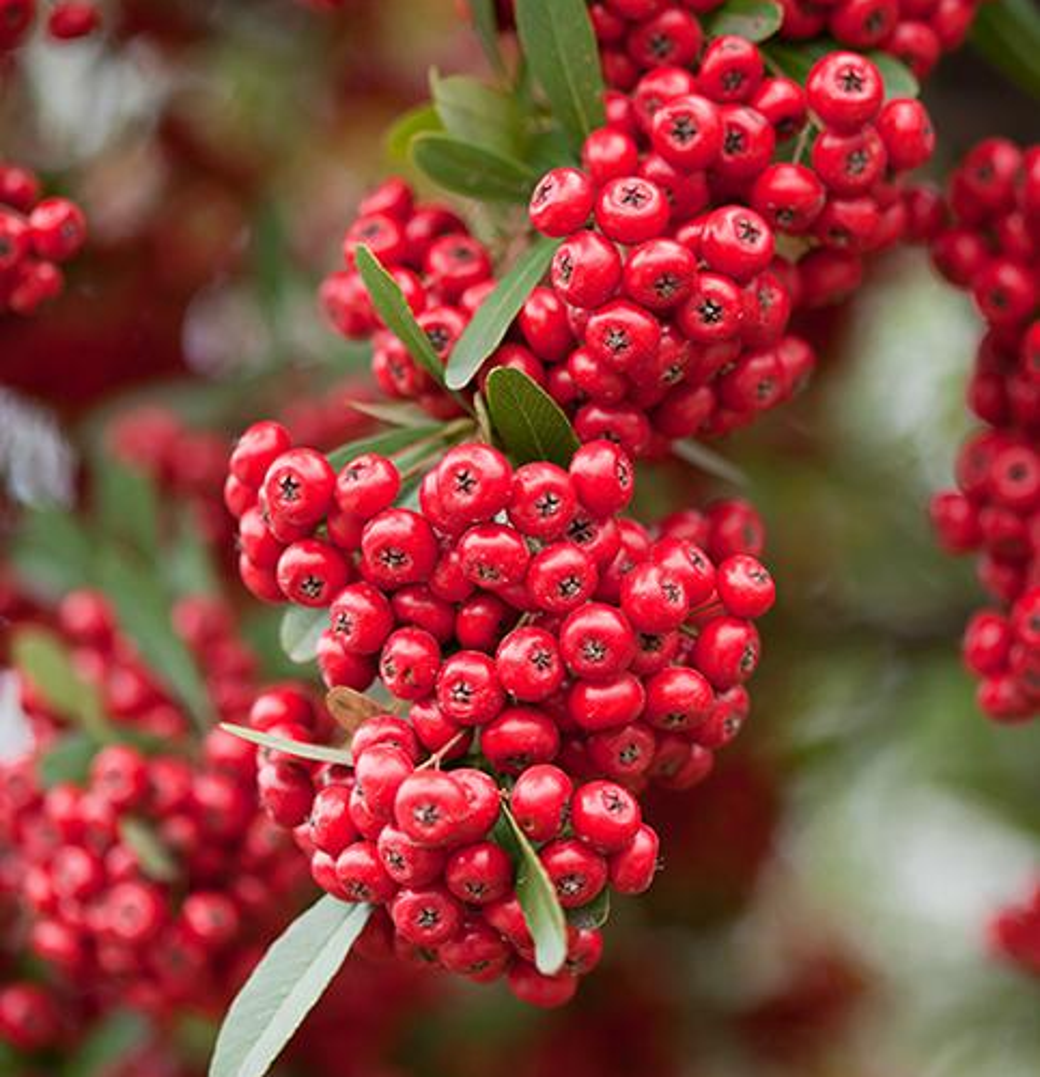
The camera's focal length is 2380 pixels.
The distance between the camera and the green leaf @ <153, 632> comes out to 312 mm.
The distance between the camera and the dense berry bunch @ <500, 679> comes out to 223 mm.
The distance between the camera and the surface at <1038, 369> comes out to 259 mm.
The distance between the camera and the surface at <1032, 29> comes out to 274 mm.
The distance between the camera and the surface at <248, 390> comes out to 375 mm.
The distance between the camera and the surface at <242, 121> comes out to 427 mm.
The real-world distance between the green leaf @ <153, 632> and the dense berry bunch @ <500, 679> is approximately 101 mm.
